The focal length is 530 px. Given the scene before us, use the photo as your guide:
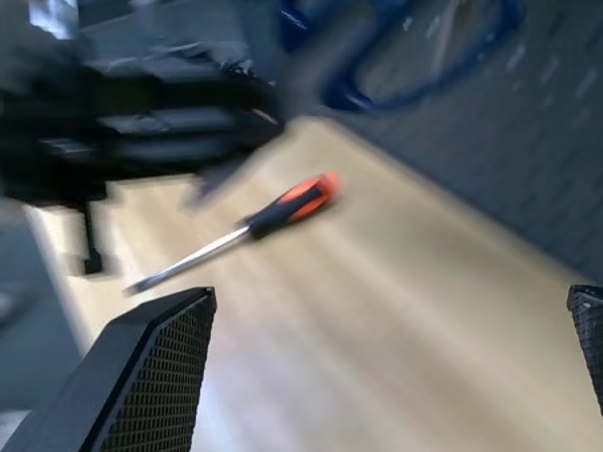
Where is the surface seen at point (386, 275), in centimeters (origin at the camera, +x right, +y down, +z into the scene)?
(6.1, 3.6, 37.6)

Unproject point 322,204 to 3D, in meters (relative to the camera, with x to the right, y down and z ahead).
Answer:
(0.018, -0.018, 0.447)

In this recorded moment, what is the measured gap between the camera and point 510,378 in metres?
0.294

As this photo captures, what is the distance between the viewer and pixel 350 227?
1.390 feet

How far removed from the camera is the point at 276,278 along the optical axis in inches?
15.58

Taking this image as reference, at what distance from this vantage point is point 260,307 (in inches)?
14.83

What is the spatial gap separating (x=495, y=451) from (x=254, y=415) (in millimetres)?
139

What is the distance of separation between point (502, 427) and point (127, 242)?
332mm

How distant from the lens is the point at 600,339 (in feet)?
0.290

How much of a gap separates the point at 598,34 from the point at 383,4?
135mm

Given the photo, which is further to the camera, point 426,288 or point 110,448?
point 426,288

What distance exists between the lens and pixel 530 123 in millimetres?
319

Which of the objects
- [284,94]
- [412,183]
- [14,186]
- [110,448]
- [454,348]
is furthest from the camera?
[412,183]

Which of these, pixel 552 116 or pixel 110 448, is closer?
pixel 110 448

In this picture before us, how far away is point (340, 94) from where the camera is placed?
20.5 cm

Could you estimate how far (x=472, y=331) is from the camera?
0.324m

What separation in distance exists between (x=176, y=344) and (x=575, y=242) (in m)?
0.313

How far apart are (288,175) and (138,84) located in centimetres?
30.5

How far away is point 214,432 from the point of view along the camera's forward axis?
12.10 inches

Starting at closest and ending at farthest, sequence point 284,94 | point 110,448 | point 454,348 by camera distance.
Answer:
point 110,448 → point 284,94 → point 454,348

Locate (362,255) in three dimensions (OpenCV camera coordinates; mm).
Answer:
(46, 22, 397)

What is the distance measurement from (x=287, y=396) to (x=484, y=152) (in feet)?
0.709

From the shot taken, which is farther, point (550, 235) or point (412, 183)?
point (412, 183)
